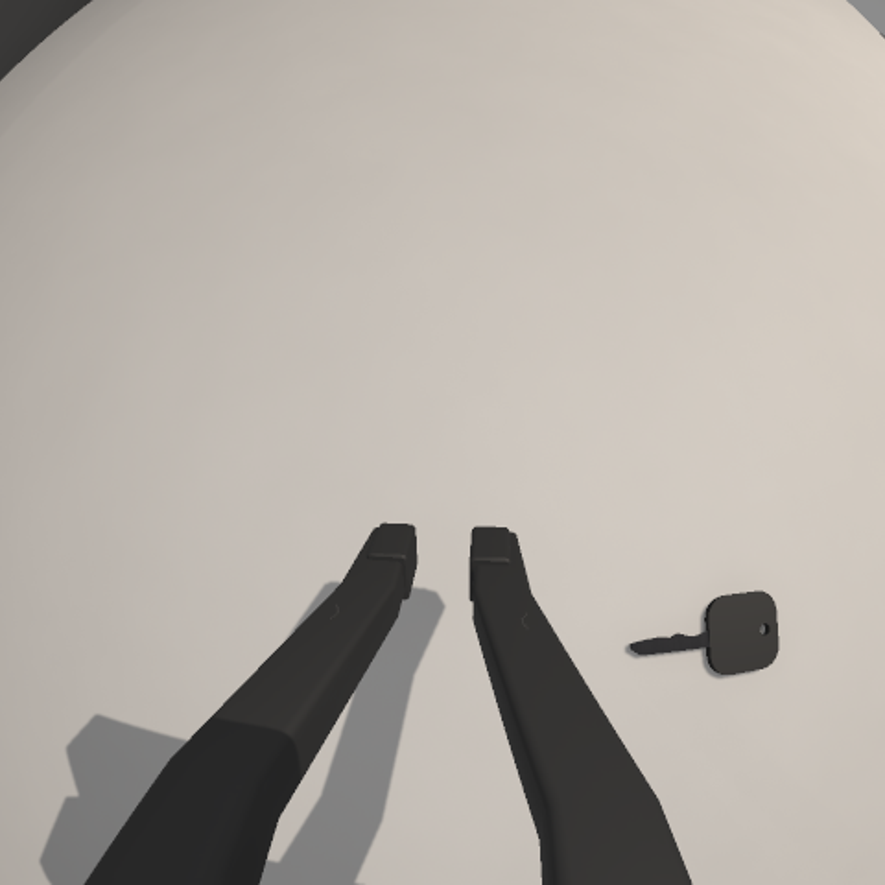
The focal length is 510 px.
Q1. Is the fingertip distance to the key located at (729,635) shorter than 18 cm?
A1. yep

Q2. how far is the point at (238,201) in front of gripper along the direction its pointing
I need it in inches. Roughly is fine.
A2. 5

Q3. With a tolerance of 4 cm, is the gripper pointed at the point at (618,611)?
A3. nope

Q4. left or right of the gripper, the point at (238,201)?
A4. left

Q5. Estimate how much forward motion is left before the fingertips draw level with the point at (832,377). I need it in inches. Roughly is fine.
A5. 3

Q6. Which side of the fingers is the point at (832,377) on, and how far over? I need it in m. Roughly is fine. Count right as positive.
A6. 0.16

